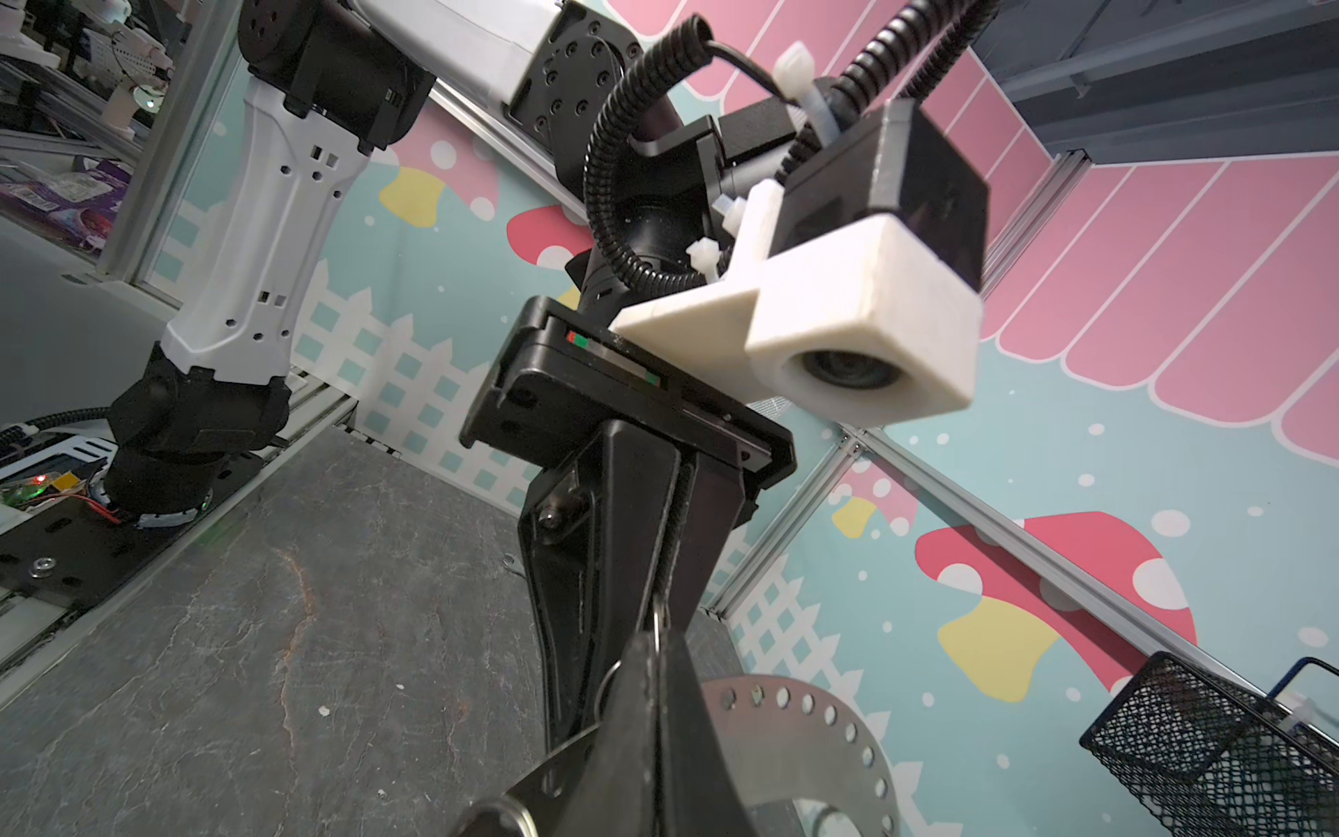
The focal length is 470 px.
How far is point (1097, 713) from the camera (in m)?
0.45
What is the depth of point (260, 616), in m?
0.38
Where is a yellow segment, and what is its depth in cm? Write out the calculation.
Pixel: (997, 643)
Edges: (972, 681), (1014, 606)
Span in pixels = sqrt((1014 - 972)**2 + (681 - 606)**2) = 86 px
True span ~ 9.6 cm
Distance from the camera = focal length * true span / span in pixels = 470 * 9.6 / 86 = 52.5 cm
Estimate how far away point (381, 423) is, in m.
0.71
